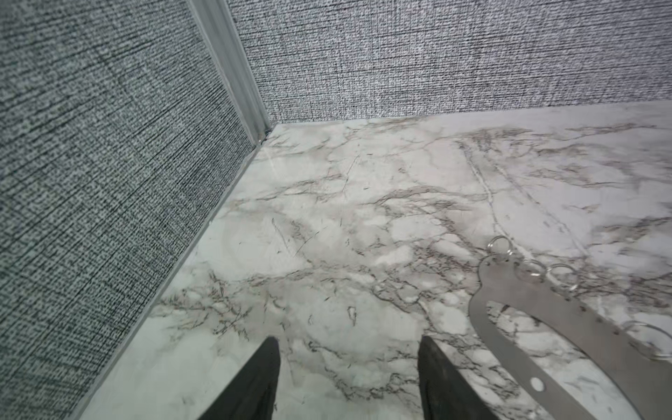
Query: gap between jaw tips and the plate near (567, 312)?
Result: Approx. 7.9 inches.
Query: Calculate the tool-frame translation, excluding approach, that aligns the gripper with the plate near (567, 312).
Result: 7.0 inches to the right; 2.3 inches down.
